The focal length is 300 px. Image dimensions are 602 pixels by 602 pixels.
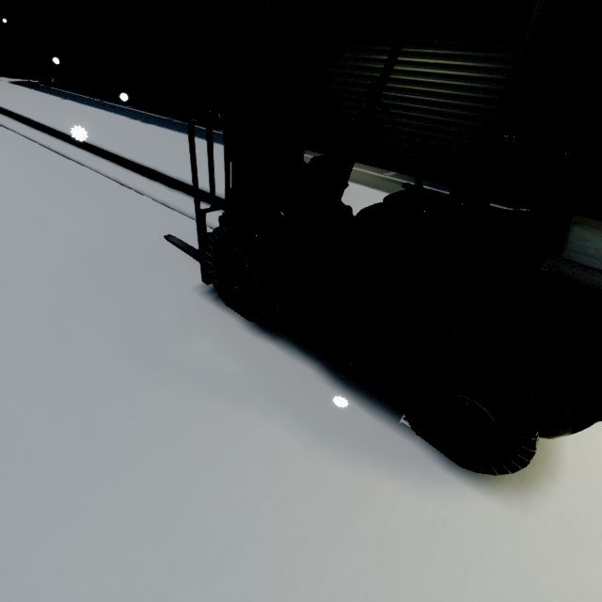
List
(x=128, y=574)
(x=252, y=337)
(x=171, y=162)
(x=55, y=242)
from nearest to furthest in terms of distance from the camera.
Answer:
(x=128, y=574) < (x=252, y=337) < (x=55, y=242) < (x=171, y=162)

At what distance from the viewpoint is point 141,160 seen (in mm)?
4855

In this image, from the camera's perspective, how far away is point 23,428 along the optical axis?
1511 millimetres

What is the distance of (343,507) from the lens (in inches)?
54.6

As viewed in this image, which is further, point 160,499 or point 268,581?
point 160,499

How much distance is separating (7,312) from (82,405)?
115 cm

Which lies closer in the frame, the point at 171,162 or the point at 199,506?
the point at 199,506

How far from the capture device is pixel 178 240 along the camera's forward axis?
3.24 m

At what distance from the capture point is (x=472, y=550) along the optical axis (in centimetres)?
130

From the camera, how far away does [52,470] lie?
1.38 meters

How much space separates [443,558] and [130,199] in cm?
488

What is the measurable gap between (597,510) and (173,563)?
6.59ft

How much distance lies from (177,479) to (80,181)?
16.5 feet

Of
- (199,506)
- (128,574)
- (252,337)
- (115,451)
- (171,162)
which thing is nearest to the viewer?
(128,574)

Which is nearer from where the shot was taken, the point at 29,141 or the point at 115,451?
the point at 115,451

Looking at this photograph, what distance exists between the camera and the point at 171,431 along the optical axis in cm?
159

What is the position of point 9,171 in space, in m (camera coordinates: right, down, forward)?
(-4.44, -1.97, 4.59)

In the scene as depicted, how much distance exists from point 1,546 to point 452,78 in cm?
747

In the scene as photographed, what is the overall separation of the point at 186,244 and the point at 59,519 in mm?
2474

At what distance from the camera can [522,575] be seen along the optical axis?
4.12 ft

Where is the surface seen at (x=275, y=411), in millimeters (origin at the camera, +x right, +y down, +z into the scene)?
(-150, 640, 1742)

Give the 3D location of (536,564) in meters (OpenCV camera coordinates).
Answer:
(1.02, 1.14, 1.30)

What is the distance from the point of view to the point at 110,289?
2504 mm
